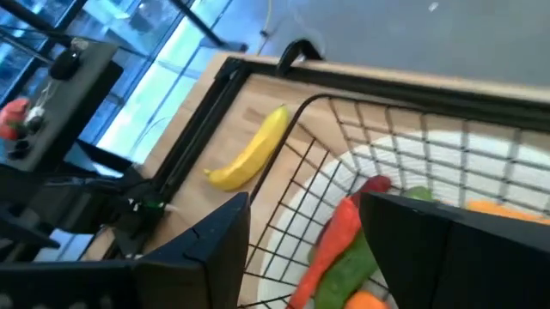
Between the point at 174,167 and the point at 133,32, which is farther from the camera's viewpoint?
the point at 133,32

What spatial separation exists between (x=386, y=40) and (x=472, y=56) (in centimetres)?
45.9

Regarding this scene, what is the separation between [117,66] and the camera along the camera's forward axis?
0.76m

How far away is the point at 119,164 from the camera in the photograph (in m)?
1.16

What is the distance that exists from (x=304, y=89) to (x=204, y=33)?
2.46 m

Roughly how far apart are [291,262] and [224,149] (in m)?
0.25

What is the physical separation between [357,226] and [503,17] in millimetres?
1508

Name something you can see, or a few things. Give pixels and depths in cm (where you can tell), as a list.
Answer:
- red chili (371, 184): 31.0 cm
- basket (296, 184)
- green cucumber (348, 266): 27.1 cm
- carrot (331, 240): 27.2 cm

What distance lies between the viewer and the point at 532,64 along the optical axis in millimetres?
1079

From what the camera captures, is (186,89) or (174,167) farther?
(186,89)

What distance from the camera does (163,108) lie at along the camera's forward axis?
277.1cm

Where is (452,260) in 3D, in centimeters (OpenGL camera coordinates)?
(3.6, -2.2, -5.9)

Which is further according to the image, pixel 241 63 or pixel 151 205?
pixel 241 63

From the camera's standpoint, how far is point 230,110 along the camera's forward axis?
56.0cm

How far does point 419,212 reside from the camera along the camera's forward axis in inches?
2.84

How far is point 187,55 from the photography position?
2871 mm

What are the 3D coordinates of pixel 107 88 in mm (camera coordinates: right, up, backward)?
(-474, 183, -758)

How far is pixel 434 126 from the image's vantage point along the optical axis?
0.32 m
